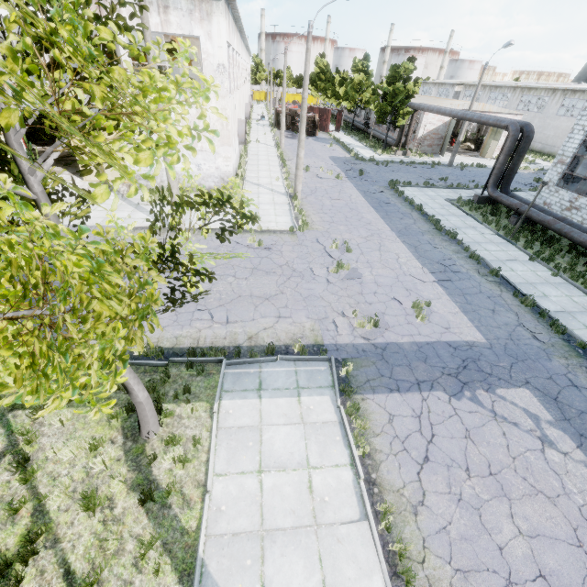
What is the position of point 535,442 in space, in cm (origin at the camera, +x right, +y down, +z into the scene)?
(582, 359, 707)

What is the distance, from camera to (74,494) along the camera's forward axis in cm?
557

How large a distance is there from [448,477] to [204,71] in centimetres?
2045

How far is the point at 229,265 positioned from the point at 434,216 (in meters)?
13.0

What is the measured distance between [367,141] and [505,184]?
24.1 metres

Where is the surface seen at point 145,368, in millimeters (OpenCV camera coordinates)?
(-4041, 2039, 8008)

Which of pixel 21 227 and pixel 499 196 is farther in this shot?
pixel 499 196

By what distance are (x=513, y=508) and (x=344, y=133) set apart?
161 ft

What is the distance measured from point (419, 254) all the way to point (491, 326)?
5.22 meters

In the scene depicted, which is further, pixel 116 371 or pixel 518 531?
pixel 518 531

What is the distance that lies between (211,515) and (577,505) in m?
7.38

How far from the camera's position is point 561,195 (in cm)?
2009

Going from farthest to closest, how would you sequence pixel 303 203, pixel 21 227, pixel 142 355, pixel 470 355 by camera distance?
1. pixel 303 203
2. pixel 470 355
3. pixel 142 355
4. pixel 21 227

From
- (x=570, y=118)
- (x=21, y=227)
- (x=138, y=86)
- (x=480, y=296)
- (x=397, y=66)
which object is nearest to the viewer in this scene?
(x=21, y=227)

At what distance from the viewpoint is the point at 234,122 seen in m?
21.2

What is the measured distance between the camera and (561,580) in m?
5.08

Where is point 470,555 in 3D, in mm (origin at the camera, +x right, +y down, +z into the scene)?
(3182, 4694, 5262)

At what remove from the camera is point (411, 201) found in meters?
20.6

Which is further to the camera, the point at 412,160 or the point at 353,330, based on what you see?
the point at 412,160

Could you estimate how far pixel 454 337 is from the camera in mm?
9859

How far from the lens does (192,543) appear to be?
5.12 meters

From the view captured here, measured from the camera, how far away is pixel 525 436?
7.19 m

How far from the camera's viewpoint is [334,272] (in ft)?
41.3
